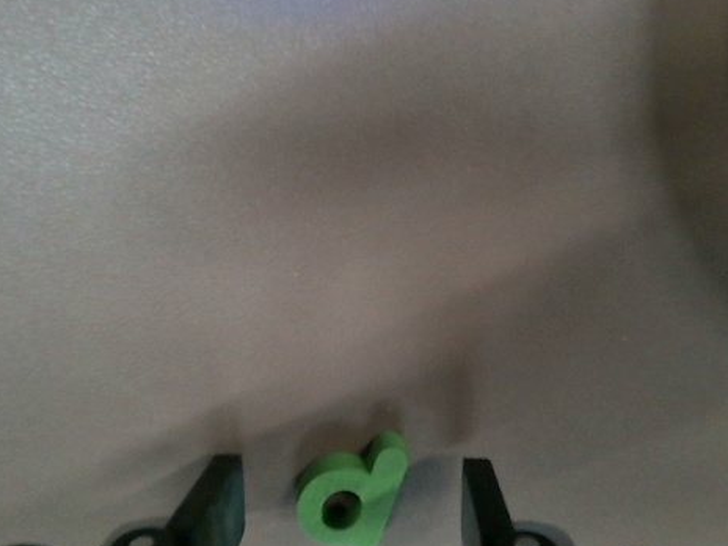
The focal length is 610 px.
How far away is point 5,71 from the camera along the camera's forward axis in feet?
0.436

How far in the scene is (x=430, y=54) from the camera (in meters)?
0.136

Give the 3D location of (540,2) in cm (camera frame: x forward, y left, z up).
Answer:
(13.4, -4.0, 6.1)

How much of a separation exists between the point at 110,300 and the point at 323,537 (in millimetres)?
82

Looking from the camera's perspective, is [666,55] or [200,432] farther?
[200,432]

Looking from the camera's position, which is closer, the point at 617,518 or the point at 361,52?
the point at 361,52

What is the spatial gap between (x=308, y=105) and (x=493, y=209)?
0.164 ft

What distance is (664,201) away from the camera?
5.78 inches

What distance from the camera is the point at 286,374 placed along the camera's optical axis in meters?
0.155

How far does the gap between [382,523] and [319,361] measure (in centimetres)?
4.7

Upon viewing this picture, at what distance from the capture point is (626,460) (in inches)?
6.58

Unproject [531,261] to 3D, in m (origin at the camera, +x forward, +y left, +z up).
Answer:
(0.150, -0.042, 0.003)

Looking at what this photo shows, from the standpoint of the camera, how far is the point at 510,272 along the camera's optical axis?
0.494ft

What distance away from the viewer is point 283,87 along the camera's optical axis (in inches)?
5.37

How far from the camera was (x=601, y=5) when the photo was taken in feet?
0.440

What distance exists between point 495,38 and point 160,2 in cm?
7.3

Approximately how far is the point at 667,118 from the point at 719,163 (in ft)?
0.060

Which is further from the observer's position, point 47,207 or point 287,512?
point 287,512

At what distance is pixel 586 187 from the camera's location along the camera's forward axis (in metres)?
0.145

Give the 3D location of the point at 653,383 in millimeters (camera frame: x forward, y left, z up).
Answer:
(161, -79, -30)
